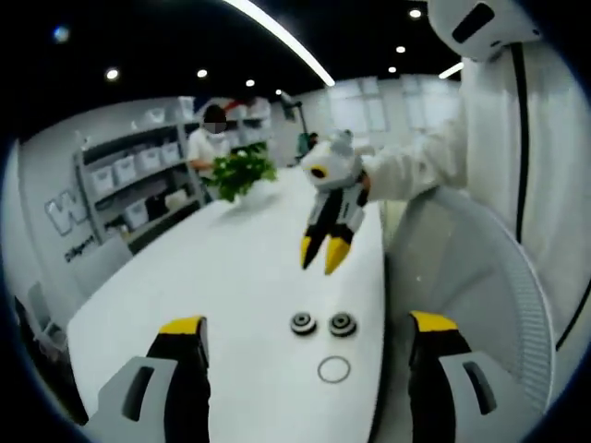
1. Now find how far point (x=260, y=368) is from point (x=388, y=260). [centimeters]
Straight line: 34.1 cm.
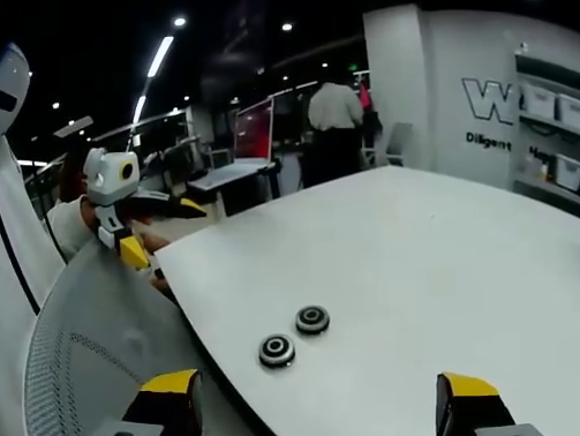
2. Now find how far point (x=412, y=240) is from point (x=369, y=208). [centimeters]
Straight line: 21.4 cm.
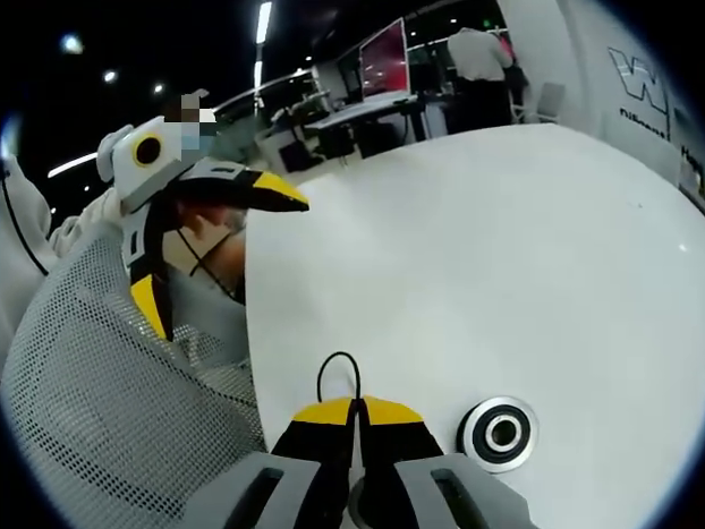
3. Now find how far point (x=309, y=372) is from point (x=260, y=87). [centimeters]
Straight line: 502.1 cm.
